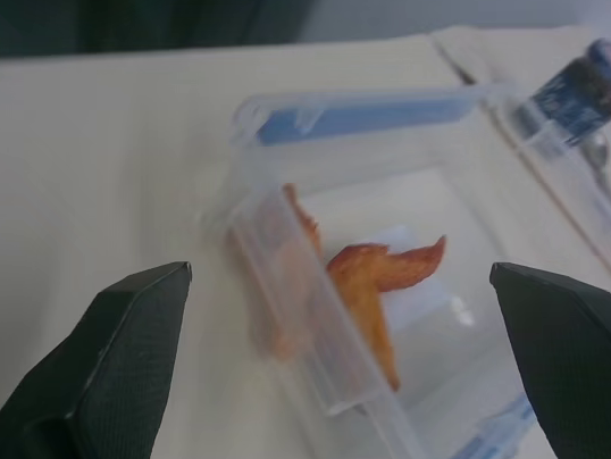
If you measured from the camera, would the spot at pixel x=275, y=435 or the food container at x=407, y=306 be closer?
spot at pixel x=275, y=435
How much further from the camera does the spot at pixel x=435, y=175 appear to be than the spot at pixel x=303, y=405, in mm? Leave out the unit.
103
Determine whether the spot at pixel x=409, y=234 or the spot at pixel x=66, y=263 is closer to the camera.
spot at pixel x=66, y=263
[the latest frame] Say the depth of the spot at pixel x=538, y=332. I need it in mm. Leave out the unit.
82
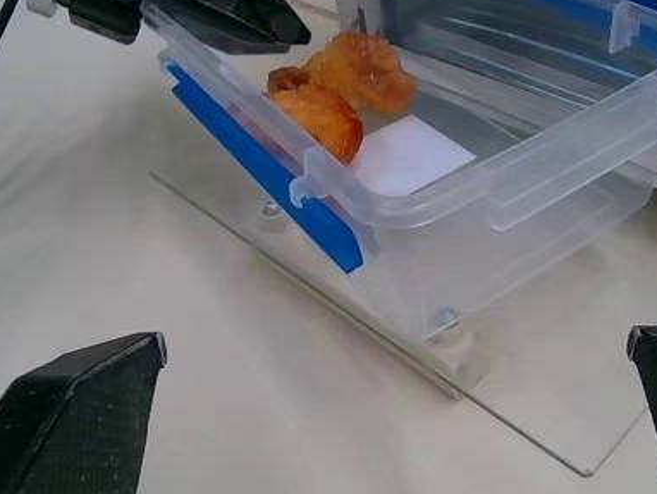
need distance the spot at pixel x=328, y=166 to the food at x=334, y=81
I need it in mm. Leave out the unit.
135
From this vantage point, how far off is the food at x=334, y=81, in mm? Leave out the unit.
316
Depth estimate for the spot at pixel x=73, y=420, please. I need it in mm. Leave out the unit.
73
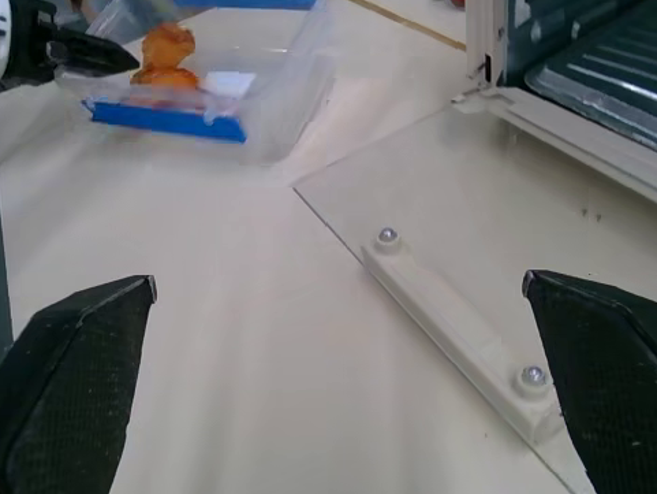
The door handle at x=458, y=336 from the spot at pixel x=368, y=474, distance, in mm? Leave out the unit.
71
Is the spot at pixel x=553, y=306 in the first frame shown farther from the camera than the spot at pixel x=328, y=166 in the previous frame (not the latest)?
no
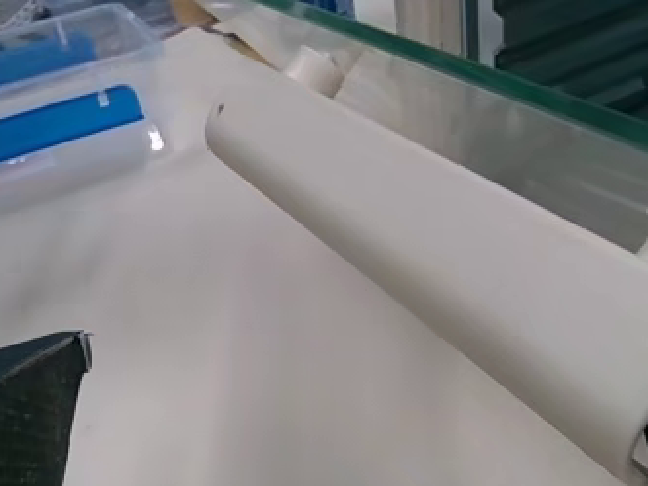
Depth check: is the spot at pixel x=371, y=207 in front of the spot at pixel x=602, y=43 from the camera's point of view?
yes
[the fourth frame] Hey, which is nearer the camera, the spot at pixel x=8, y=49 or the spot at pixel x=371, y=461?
spot at pixel x=371, y=461
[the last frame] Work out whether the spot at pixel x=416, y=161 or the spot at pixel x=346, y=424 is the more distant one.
spot at pixel x=346, y=424
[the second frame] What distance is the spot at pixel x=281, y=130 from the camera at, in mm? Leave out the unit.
213
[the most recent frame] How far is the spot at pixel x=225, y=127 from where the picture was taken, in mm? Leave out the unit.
168
